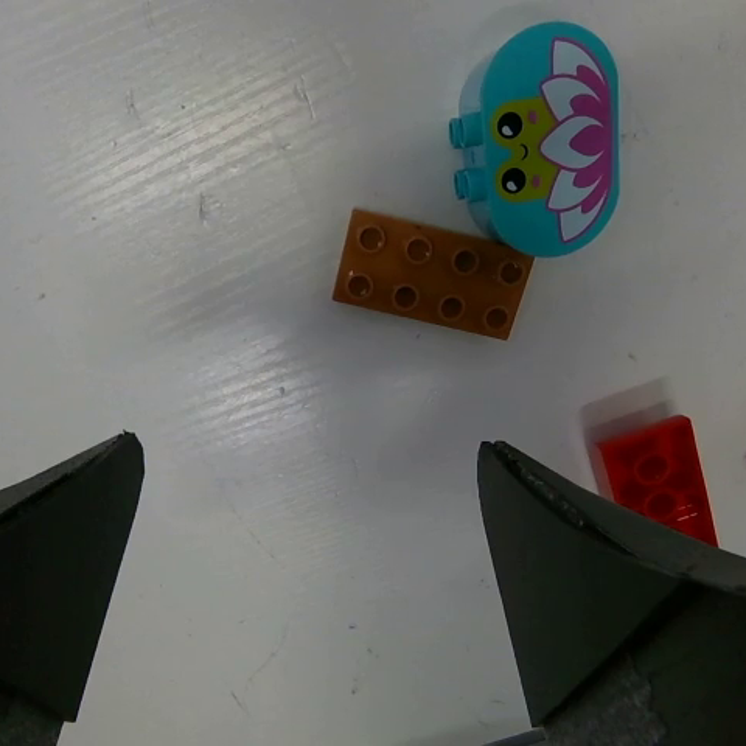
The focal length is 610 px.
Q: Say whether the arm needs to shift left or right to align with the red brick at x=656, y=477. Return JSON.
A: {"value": "right"}
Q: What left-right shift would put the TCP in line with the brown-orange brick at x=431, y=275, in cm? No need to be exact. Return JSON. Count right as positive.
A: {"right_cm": 4}
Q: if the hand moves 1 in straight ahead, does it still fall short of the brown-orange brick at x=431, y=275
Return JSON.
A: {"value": true}
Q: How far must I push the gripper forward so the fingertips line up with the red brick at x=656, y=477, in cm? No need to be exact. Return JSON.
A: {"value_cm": 3}
